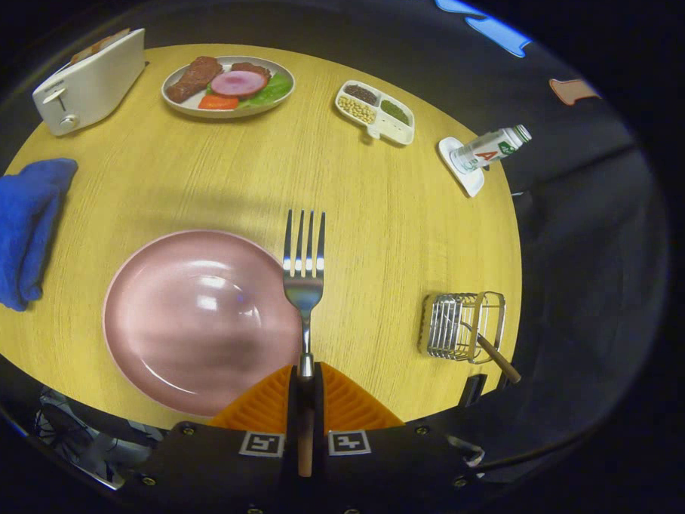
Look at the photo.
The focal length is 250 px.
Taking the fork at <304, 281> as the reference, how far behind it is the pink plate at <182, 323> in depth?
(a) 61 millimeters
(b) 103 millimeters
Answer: a
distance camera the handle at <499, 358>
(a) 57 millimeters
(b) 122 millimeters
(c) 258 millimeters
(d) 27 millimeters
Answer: c
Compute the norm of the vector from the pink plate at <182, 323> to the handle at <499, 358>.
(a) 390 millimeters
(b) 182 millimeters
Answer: a
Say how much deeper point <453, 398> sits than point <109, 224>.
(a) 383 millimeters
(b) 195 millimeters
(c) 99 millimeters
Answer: b
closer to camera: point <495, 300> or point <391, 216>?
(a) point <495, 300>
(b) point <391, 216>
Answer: b
